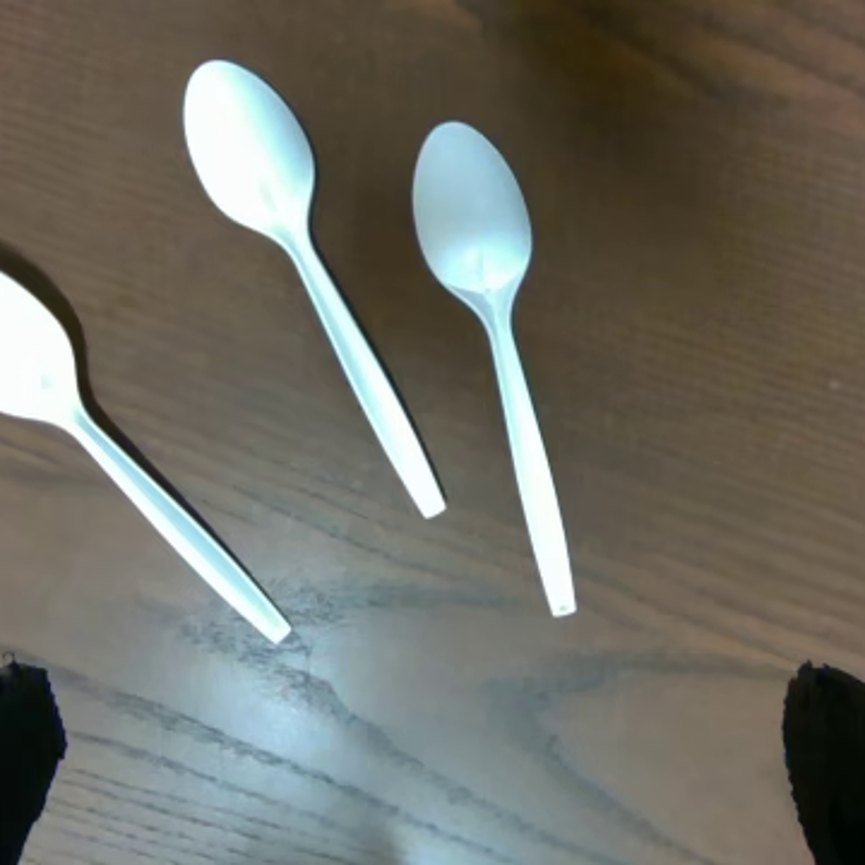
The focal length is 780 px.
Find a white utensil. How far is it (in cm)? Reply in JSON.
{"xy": [248, 145], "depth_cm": 25.6}
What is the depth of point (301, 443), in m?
0.264
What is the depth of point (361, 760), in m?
0.268
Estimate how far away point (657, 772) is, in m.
0.269
